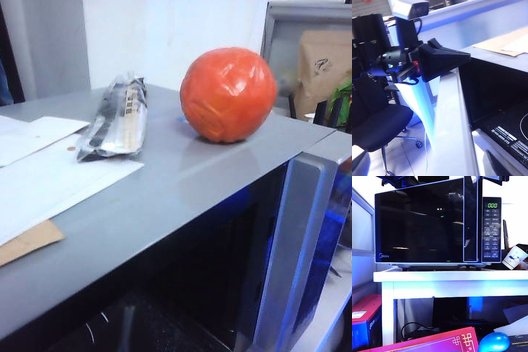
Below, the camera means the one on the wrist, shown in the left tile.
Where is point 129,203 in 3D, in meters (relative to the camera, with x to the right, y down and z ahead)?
(-0.027, 0.016, 0.195)

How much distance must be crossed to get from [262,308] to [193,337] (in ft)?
0.262

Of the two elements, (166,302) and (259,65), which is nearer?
(259,65)

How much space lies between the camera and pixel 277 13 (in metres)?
1.066

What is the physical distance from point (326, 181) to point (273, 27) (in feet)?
3.196

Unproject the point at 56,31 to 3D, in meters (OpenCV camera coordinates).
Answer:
(-0.207, -0.249, 0.570)

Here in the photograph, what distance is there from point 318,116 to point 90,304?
52.8 centimetres

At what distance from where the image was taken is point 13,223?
0.554 feet

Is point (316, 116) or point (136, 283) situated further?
point (316, 116)

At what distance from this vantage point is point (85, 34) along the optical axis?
52.0 cm

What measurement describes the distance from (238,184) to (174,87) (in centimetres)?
54.3

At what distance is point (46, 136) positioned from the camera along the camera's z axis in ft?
0.888

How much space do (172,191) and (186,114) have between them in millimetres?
85

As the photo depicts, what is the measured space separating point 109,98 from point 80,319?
9.69 inches

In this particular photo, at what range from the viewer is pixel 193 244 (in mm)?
195

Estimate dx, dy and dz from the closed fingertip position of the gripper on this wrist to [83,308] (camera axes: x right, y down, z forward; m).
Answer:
(-0.027, 0.019, 0.048)

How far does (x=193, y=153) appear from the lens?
26.2 centimetres

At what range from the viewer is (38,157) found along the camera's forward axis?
0.238 meters

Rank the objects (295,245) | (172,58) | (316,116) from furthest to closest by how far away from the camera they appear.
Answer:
(172,58), (316,116), (295,245)

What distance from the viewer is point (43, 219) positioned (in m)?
0.174

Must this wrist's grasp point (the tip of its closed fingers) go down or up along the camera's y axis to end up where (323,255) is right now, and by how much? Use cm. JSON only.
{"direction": "down", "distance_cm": 4.0}

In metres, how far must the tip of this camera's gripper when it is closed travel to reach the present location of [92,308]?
0.062

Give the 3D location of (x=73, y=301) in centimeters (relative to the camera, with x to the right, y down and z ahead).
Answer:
(-4.2, 5.2, 13.6)

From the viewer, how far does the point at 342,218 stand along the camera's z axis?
335 mm

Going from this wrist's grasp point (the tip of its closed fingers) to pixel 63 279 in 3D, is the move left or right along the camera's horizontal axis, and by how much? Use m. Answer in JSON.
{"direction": "left", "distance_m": 0.034}

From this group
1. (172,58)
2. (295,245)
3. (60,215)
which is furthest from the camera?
(172,58)

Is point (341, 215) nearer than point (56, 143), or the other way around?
point (56, 143)
